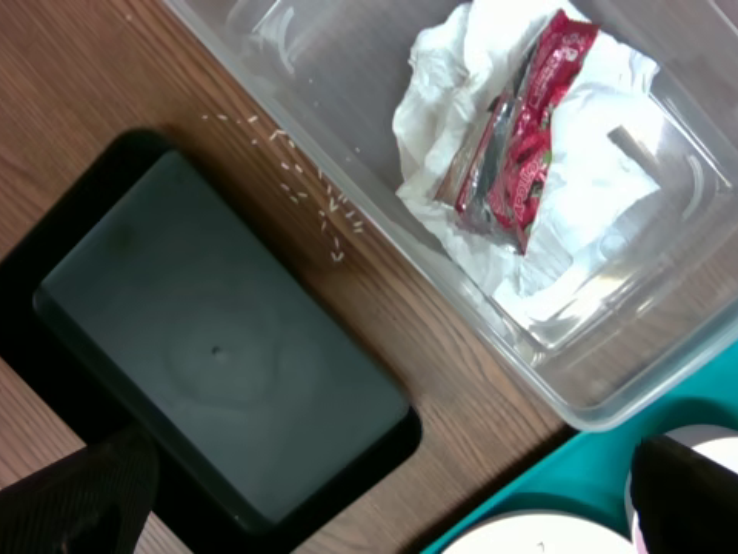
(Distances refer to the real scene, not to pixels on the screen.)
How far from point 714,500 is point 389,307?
0.926ft

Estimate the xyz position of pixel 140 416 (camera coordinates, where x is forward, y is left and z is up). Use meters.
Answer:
(0.382, 0.170, -0.104)

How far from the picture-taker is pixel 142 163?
0.355m

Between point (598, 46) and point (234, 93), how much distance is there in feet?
0.765

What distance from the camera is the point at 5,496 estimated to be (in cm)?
6.8

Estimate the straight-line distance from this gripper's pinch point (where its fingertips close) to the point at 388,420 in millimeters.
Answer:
273

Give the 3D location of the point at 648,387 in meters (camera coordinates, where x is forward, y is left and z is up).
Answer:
(0.235, -0.136, -0.054)

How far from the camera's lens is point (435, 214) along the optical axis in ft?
0.891

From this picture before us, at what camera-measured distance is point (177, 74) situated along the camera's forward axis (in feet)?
1.134

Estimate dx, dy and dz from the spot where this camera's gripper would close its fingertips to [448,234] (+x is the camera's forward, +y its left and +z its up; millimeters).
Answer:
(185, -40, 58)

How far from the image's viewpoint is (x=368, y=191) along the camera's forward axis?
1.036 ft

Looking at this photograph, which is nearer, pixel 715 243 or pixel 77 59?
pixel 715 243

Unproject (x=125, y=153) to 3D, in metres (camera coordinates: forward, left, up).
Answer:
(0.351, 0.167, 0.085)

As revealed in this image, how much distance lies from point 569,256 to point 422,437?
0.164 metres

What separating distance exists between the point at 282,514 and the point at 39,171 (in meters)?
0.305

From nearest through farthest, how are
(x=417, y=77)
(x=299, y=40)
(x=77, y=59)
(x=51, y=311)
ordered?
(x=417, y=77) < (x=299, y=40) < (x=77, y=59) < (x=51, y=311)

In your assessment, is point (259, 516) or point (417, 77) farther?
point (259, 516)

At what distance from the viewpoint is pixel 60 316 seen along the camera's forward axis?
37.9 centimetres

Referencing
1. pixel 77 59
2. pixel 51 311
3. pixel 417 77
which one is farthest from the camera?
pixel 51 311

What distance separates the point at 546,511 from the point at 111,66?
42.5cm

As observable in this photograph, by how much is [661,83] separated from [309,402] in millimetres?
314

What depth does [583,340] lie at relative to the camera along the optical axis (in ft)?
1.087

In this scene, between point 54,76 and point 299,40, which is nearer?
point 299,40

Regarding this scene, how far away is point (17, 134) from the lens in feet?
1.199

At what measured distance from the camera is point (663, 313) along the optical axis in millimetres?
321

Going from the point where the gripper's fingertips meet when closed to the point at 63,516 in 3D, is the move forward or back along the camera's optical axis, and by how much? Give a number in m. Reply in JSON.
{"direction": "back", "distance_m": 0.023}

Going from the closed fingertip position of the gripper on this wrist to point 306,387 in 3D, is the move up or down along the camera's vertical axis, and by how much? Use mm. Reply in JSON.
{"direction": "down", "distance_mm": 45}
